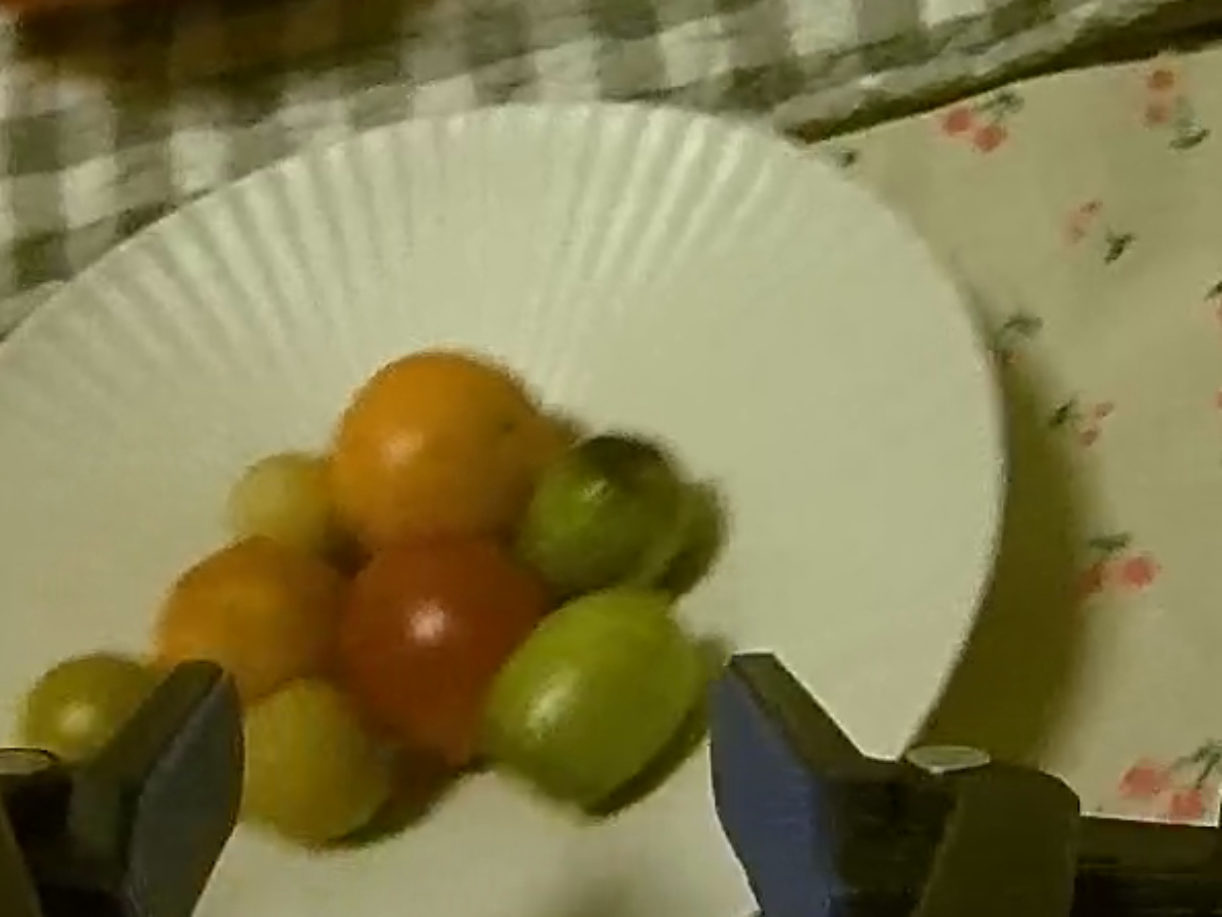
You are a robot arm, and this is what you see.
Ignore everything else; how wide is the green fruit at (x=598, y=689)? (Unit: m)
0.033
